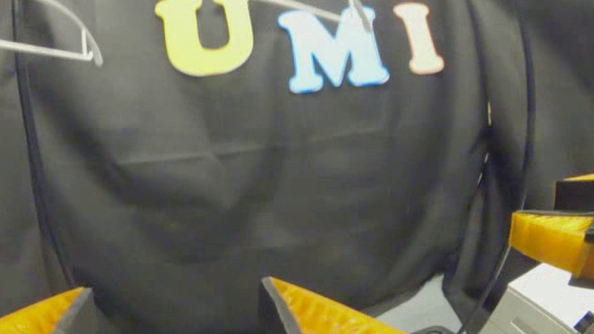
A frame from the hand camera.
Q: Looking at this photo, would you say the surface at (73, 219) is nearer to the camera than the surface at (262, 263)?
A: yes
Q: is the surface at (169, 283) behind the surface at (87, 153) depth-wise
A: yes
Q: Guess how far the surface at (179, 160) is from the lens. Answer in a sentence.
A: That's 39.0 inches.
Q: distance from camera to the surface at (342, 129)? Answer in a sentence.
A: I'd say 43.5 inches.
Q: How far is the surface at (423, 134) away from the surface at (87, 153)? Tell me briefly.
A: Somewhere around 45.7 inches.
